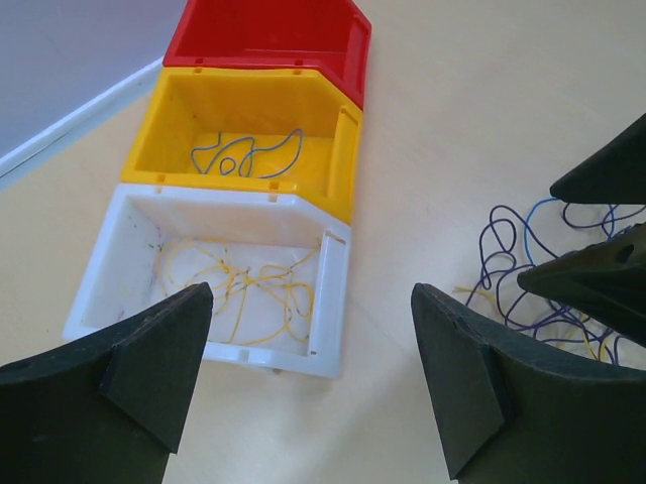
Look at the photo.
In this photo, with respect to the white bin at (163, 234), does the yellow bin at (275, 130) appear left or right?

Right

In the image, to move the yellow bin at (275, 130) to the white bin at (163, 234), is the direction down or up?

Down

